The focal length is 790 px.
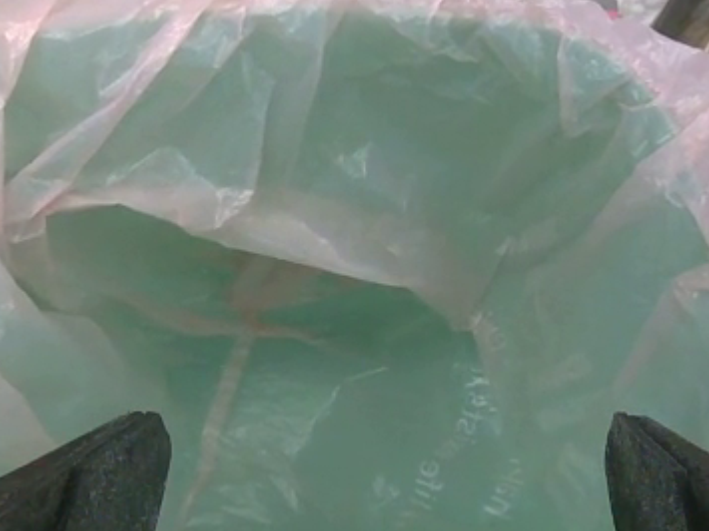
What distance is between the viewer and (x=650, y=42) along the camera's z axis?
0.717 ft

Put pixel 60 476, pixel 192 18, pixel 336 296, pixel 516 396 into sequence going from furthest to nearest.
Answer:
pixel 336 296 > pixel 516 396 > pixel 192 18 > pixel 60 476

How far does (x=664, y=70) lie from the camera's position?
21.3cm

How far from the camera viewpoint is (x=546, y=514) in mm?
300

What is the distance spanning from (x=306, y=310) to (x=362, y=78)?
0.582 feet

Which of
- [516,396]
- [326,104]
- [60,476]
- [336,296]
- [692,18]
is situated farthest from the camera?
[692,18]

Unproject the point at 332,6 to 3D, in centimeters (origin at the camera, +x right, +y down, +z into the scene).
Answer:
(-0.5, -6.4, 20.2)

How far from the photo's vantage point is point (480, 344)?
34.6cm

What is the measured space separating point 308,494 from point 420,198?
0.628 ft

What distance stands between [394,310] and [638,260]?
174 mm

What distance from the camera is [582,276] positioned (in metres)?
0.25

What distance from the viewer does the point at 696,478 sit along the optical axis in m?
0.10

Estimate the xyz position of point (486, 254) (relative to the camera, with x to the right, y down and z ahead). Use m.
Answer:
(0.053, -0.004, 0.312)

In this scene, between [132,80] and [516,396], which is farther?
[516,396]

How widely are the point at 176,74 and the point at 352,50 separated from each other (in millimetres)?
46

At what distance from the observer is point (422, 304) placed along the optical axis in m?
0.37

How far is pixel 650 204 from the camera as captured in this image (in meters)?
0.21

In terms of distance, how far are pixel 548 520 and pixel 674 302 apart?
130mm

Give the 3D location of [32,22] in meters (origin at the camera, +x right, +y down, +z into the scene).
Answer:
(-0.074, -0.056, 0.193)

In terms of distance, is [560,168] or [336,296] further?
[336,296]

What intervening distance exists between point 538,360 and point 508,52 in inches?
5.26

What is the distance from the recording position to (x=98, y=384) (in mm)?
231

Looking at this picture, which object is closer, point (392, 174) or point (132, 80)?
point (132, 80)
